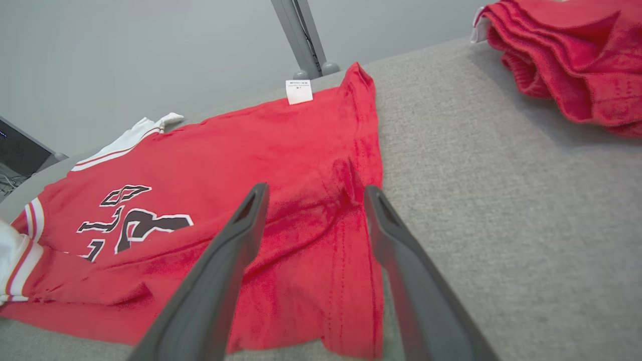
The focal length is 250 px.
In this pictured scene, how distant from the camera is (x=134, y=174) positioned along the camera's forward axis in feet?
0.87

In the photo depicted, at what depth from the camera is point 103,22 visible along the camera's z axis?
51.3 centimetres

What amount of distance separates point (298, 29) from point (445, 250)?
537 mm

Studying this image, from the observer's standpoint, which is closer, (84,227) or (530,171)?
(530,171)

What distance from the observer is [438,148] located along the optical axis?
161 millimetres

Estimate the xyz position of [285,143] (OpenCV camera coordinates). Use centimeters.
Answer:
(-3.1, -3.0, 21.4)

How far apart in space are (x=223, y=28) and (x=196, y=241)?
1.705 feet

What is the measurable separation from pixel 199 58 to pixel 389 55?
437 millimetres

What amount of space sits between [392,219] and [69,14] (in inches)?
31.54

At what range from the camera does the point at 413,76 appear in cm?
22.9

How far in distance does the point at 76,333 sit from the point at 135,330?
5.7 centimetres

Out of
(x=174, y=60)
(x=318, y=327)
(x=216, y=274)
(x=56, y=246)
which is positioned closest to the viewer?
(x=216, y=274)

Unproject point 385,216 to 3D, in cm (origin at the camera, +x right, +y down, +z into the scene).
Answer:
(2.4, 1.4, 8.9)

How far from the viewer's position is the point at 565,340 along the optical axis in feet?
0.29

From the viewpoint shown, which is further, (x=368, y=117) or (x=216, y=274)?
(x=368, y=117)

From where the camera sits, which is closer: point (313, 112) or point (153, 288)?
point (153, 288)

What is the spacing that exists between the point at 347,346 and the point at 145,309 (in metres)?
0.13

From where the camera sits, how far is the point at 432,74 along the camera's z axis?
0.724 feet

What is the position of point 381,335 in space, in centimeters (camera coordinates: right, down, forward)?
(2.6, 6.8, 10.4)

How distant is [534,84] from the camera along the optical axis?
0.14m

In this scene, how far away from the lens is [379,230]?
0.08 m

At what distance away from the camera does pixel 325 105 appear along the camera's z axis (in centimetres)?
22.9

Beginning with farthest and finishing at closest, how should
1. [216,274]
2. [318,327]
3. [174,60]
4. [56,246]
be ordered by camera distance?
[174,60] → [56,246] → [318,327] → [216,274]
